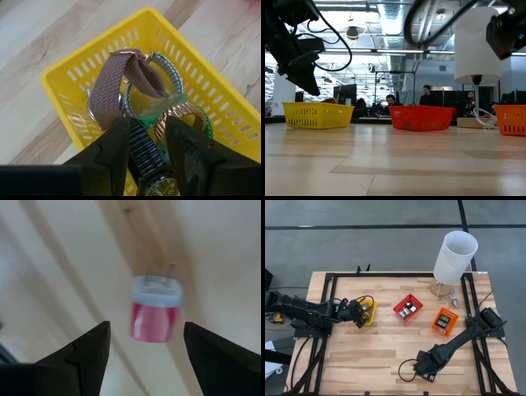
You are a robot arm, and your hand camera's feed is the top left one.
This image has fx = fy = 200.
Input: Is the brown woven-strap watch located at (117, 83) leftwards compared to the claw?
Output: Yes.
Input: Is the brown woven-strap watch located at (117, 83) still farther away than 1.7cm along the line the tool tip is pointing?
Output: Yes.
